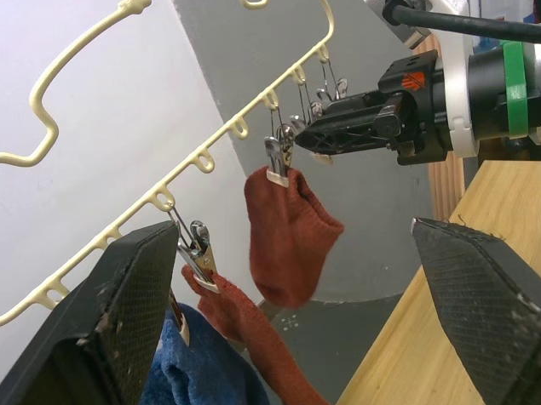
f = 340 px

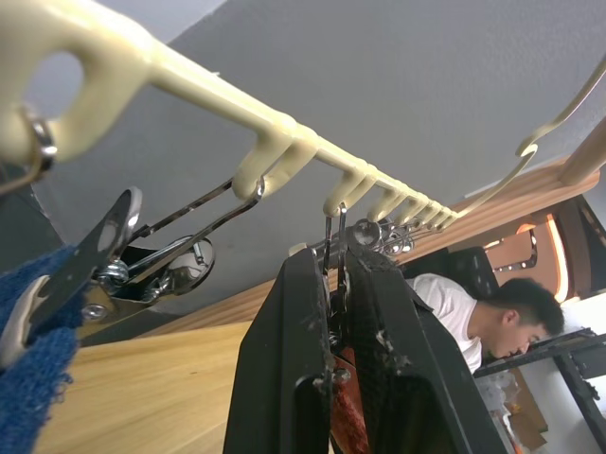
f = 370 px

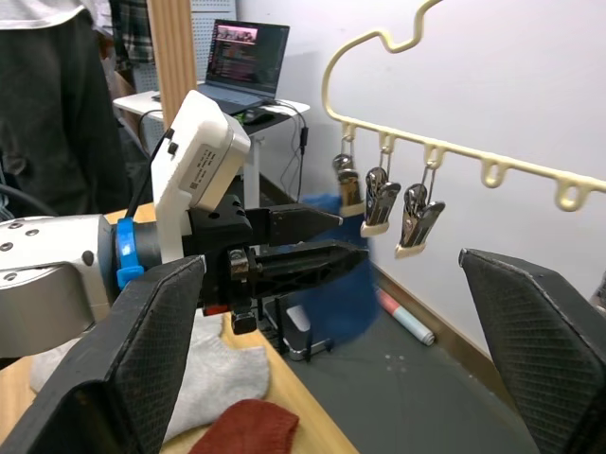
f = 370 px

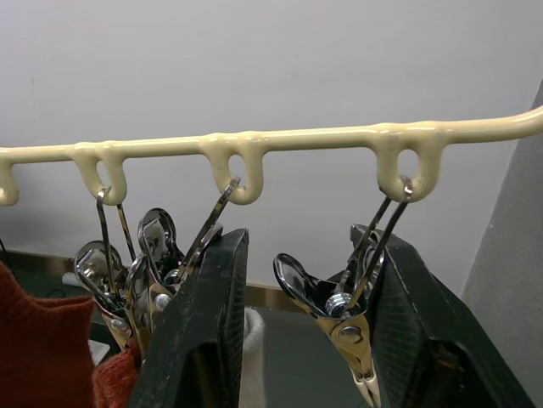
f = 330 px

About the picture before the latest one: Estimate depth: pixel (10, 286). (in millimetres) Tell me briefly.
The camera is 141 millimetres from pixel (10, 286).
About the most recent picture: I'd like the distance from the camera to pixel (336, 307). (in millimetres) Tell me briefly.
Depth: 84 millimetres.
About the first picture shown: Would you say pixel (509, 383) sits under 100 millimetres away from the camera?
yes
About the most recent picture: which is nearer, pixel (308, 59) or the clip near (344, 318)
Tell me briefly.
The clip near (344, 318) is the nearer one.
